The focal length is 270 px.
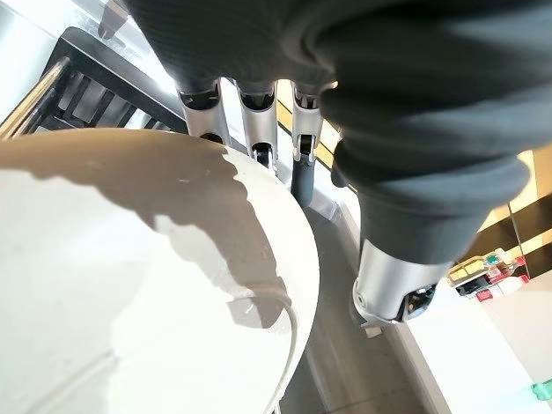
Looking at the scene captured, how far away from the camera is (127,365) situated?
3.00 inches

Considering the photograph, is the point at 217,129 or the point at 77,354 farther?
the point at 217,129

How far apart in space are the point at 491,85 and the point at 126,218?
0.090 meters

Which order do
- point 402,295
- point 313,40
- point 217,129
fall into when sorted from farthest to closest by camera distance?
point 217,129
point 402,295
point 313,40

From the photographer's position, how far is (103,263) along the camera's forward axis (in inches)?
2.97

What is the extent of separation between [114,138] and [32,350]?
6.4cm

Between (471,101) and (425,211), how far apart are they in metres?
0.024

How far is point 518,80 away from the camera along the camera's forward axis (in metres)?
0.045

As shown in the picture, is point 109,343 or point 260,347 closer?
point 109,343

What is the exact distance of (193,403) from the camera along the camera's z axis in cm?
9.2

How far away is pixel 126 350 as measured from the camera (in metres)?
0.076

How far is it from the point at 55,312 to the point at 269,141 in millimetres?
126

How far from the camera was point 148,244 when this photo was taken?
8.2 centimetres

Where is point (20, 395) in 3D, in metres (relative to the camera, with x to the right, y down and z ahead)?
(-0.060, 0.045, 0.063)

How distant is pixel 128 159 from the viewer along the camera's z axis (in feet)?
0.295

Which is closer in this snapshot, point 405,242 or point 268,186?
point 405,242

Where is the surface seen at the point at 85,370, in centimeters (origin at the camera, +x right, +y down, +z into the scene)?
(-5.0, 4.3, 7.1)

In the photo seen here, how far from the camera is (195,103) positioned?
12.3 centimetres

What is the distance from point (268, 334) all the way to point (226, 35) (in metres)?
0.098

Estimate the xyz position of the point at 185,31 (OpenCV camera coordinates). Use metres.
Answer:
(-0.023, -0.044, 0.072)

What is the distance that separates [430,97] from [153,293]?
0.084 metres

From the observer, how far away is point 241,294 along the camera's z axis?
95 millimetres

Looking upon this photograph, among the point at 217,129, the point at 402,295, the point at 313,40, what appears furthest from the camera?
the point at 217,129
